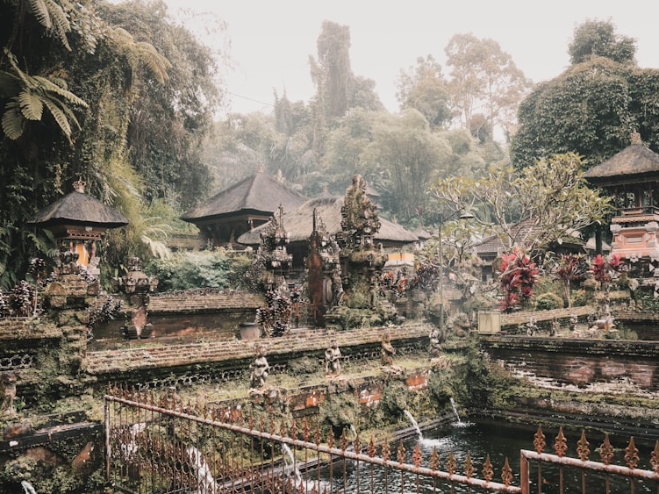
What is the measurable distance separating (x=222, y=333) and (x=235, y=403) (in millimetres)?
8693

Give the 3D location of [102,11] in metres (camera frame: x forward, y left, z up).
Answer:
(27.52, 10.79, 11.21)

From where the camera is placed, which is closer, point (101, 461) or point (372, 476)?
point (372, 476)

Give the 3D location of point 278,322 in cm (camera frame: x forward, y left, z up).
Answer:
(1359, 121, -181)

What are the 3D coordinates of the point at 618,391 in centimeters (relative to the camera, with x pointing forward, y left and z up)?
(1127, -596, -299)

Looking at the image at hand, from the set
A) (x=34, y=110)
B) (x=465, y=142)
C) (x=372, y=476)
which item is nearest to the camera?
(x=372, y=476)

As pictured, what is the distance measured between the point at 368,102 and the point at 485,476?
68.0 metres

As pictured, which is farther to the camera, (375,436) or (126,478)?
(375,436)

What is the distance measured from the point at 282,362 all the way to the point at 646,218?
822 inches

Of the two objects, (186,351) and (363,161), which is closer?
(186,351)

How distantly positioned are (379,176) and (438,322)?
38909 mm

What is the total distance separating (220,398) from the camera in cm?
936

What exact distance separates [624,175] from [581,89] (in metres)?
10.4

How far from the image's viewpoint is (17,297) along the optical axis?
11660 mm

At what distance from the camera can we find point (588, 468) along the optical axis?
3555 mm

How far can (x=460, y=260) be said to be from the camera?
22.0 m

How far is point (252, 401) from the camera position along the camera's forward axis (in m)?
9.29

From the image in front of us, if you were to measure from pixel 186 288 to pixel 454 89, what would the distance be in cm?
4538

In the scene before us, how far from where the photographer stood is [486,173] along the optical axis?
1960 inches

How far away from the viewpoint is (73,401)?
337 inches

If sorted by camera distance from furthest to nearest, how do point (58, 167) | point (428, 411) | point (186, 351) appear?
point (58, 167) > point (428, 411) > point (186, 351)

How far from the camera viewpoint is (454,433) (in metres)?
11.5

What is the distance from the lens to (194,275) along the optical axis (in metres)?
25.2
